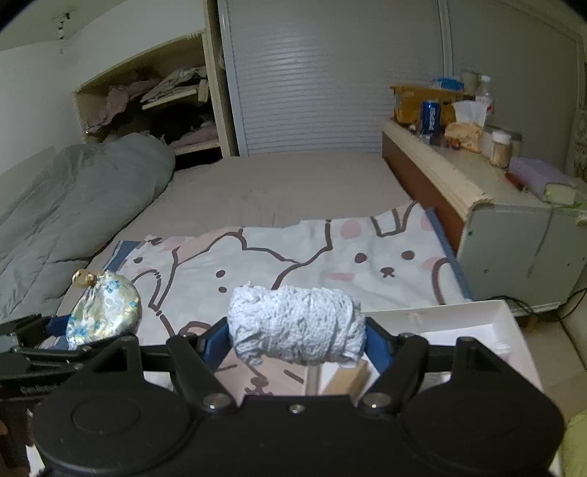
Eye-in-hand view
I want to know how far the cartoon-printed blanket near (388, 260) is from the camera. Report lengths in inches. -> Approx. 18.1in
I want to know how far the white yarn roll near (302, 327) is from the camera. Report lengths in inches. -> Approx. 4.5in
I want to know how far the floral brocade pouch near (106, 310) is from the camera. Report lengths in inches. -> Approx. 6.7in
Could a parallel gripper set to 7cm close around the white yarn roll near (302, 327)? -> Yes
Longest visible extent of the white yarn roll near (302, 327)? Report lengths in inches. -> Approx. 2.4in
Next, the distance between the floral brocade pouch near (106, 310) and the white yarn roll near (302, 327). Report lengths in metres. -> Approx. 0.162m
